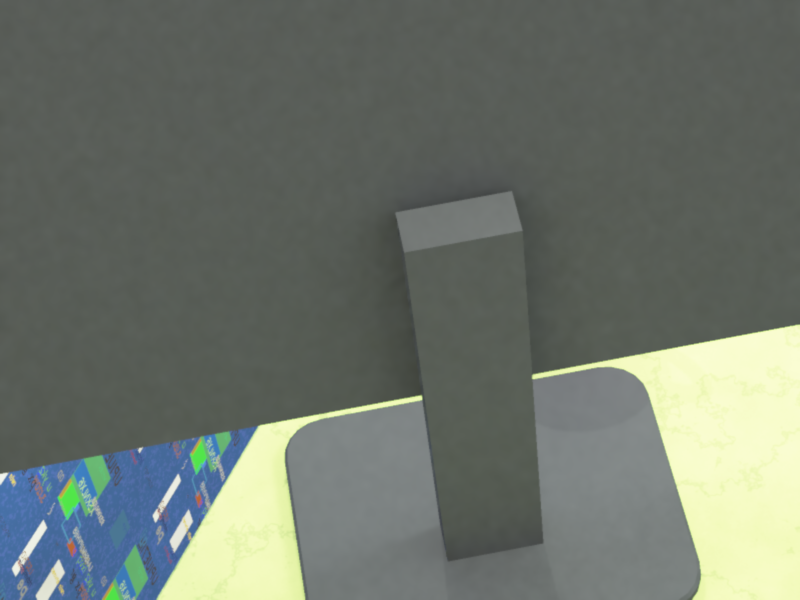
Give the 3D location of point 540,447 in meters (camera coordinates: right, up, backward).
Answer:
(0.082, -0.086, -1.138)

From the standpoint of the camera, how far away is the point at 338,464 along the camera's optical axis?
1143 mm

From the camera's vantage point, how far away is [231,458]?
178.5 centimetres

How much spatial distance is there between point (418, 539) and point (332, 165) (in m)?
0.307

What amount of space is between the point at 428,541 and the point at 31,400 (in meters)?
0.257

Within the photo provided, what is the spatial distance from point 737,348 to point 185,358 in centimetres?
38.1

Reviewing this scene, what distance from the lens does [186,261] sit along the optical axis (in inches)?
35.69

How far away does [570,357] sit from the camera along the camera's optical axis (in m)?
1.012

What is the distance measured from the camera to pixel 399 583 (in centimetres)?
108.9

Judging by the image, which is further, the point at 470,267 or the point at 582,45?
the point at 470,267

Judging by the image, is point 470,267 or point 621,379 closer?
point 470,267

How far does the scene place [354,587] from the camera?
42.92 inches

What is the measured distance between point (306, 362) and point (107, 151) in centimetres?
18.4

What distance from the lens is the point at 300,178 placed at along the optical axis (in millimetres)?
876

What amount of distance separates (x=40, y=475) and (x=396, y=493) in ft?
1.391

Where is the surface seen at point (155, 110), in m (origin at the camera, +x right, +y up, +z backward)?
(-0.104, 0.081, -0.830)

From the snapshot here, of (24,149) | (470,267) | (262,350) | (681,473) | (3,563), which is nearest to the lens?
(24,149)

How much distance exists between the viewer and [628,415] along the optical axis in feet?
3.760

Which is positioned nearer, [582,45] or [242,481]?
[582,45]

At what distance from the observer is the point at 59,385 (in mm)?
962

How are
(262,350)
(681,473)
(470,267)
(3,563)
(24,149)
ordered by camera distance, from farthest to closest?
(3,563) → (681,473) → (262,350) → (470,267) → (24,149)

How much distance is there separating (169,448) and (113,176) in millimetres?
821

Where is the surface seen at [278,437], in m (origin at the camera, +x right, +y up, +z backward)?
(-0.073, -0.083, -1.172)
